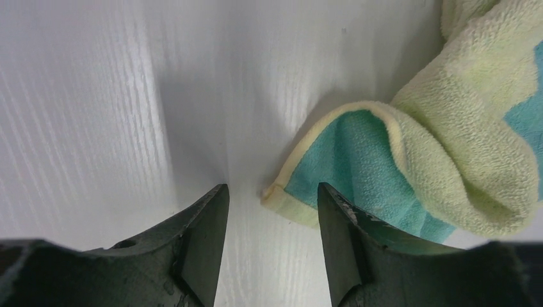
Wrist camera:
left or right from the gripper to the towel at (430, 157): right
